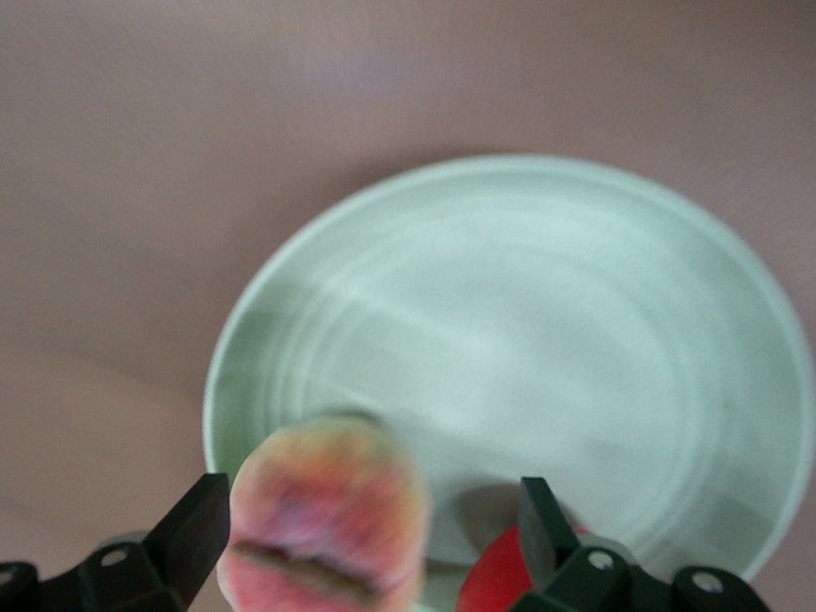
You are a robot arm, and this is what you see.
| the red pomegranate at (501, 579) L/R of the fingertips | right |
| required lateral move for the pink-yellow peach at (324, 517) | left |
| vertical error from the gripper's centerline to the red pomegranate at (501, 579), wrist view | 1.8 inches down |
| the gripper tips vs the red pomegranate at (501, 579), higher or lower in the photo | higher |
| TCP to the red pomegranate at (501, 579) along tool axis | 0.6 inches |
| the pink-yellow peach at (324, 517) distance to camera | 6.6 inches |
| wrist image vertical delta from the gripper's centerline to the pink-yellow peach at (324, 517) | 0.5 inches down |
